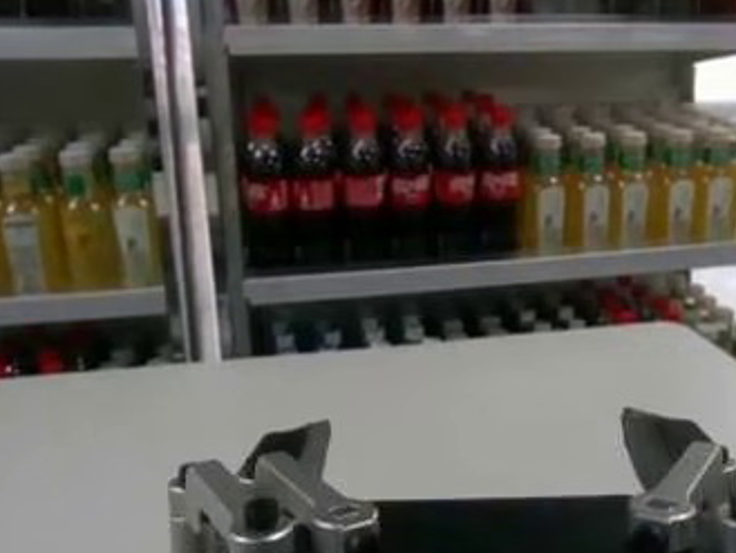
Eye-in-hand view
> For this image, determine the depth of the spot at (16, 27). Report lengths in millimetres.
about 1022 mm
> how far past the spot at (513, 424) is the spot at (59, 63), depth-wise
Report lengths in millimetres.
about 838 mm
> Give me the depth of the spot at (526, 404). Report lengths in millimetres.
about 546 mm
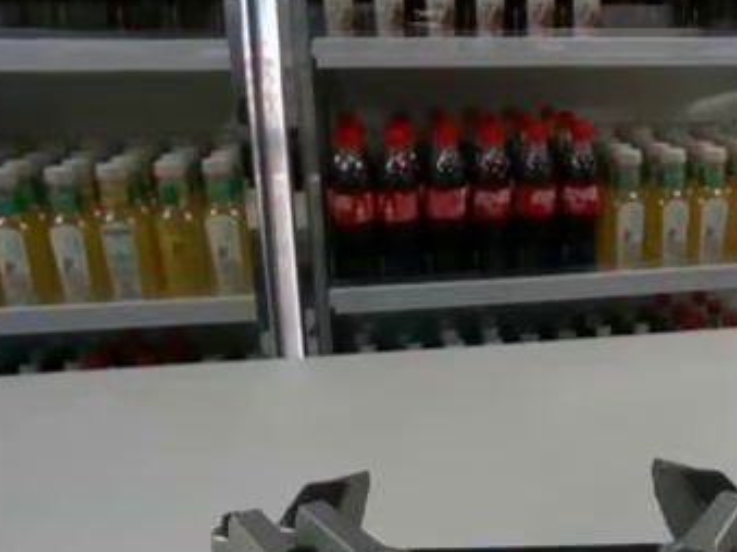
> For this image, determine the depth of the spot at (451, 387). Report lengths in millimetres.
about 563 mm
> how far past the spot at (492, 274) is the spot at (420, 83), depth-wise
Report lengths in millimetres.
about 263 mm
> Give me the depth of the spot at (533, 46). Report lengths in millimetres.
about 1061 mm
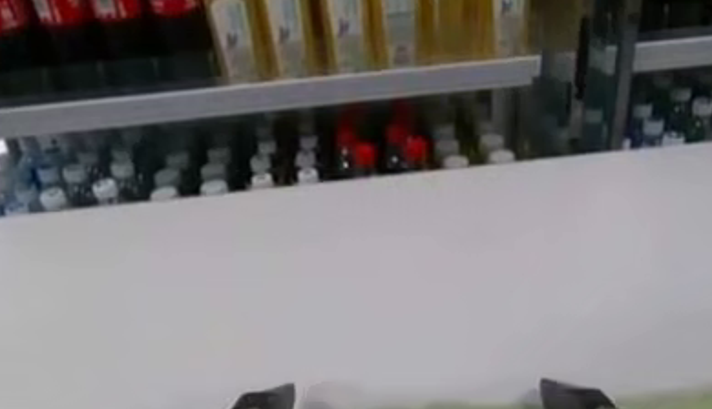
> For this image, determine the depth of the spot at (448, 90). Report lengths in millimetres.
about 833 mm
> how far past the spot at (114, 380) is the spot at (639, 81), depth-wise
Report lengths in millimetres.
about 822 mm
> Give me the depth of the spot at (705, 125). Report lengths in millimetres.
about 922 mm
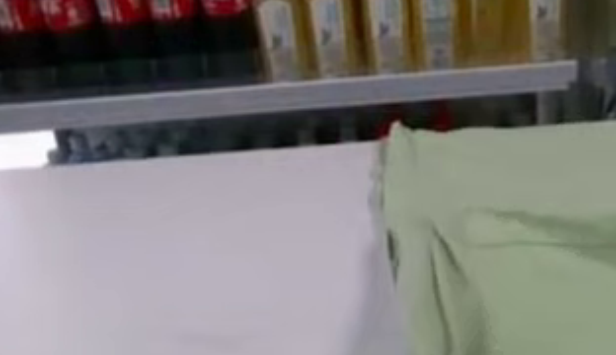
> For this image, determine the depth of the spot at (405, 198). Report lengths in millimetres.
about 348 mm
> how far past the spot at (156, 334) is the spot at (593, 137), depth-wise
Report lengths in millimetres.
about 131 mm
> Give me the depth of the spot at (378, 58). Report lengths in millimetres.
about 914 mm
